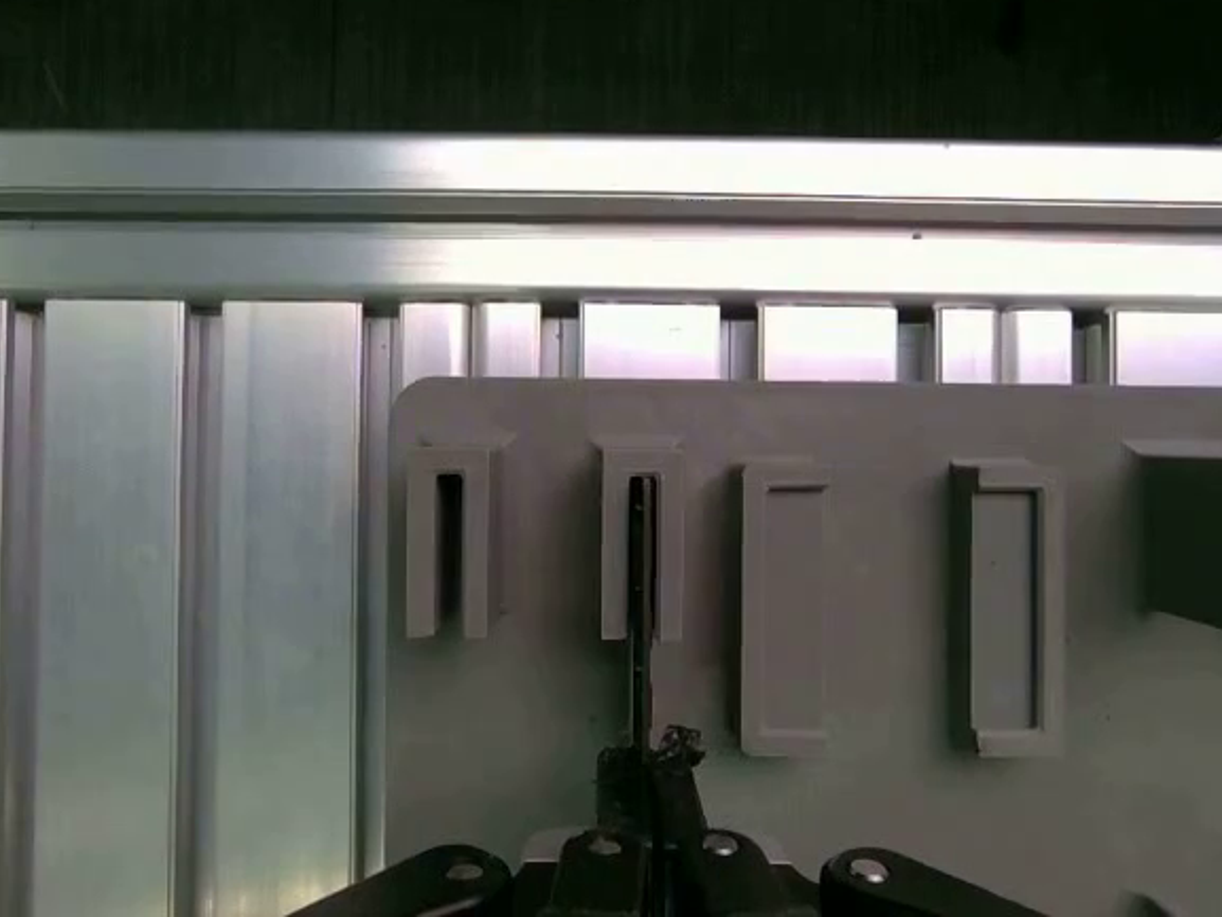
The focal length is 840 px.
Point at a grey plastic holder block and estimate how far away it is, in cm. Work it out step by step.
Pixel: (784, 492)
Edge pixels: (782, 755), (786, 458)
Span in the image = √((786 - 782)² + (755 - 458)²) = 297 px
Physical span ≈ 5.9 cm
Distance from the camera = focal length × physical span / span in the image = 840 × 5.9 / 297 = 16.7 cm
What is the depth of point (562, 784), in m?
0.178
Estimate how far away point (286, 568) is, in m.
0.184
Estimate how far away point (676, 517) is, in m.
0.157
